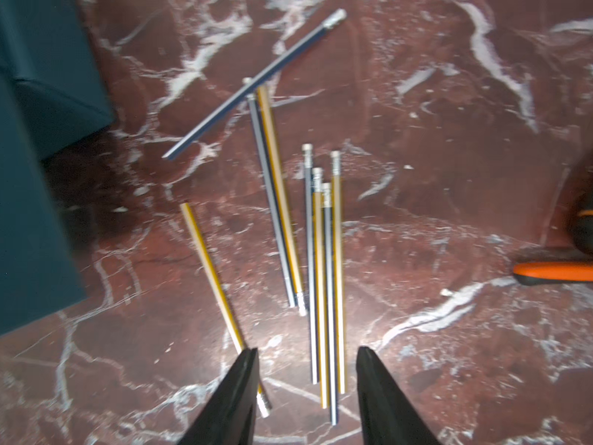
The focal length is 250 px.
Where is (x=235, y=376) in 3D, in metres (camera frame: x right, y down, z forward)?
(-0.019, 0.045, 0.079)

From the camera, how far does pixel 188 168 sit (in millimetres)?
234

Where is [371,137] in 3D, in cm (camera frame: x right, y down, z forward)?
(6.4, -6.7, 20.8)

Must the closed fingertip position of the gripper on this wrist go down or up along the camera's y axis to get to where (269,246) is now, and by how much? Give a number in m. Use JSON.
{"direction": "up", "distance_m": 0.030}

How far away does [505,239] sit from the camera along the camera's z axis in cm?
19.3

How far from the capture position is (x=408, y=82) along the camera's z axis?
0.665ft

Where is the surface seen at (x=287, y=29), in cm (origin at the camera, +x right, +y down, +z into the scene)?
(-0.7, -15.8, 21.7)

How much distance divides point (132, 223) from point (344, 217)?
0.652ft

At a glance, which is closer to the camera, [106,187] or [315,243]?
[315,243]

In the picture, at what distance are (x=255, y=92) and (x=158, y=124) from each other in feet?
0.315

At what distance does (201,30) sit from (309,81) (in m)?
0.111

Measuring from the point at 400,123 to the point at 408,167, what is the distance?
1.37 inches

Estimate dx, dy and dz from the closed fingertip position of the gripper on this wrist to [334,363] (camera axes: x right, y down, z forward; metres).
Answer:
(0.029, 0.063, 0.118)

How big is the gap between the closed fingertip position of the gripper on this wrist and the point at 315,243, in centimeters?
12.4

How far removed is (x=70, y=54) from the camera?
213 millimetres

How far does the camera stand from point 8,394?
0.267 meters

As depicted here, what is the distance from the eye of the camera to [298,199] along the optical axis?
218 millimetres

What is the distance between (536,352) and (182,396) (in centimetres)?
30.4

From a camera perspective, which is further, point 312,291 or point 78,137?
point 78,137

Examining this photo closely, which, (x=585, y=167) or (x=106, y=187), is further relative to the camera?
(x=106, y=187)

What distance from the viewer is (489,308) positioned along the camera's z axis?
196 millimetres

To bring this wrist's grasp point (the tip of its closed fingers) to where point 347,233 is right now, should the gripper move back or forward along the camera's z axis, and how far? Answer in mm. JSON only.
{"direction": "forward", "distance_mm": 117}

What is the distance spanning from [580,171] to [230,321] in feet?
1.001

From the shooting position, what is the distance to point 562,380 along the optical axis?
0.189 meters

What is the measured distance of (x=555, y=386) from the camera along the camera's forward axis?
0.189m
